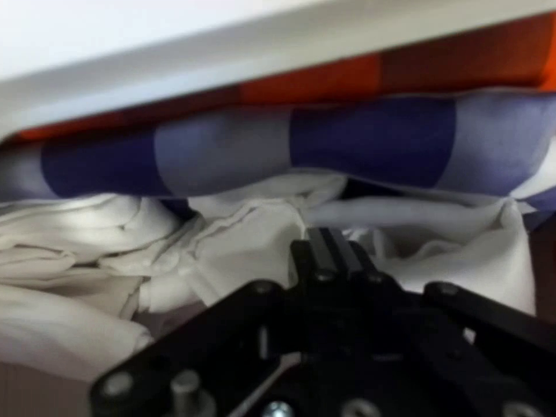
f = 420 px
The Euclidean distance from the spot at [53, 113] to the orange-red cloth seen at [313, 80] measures 7 cm.
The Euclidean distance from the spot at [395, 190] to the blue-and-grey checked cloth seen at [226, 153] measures 7 cm.
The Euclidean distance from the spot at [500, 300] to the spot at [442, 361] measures 8 cm.
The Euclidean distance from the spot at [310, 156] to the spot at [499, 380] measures 7 cm.
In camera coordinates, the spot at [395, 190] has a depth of 16 cm.
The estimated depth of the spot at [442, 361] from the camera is 9 cm.
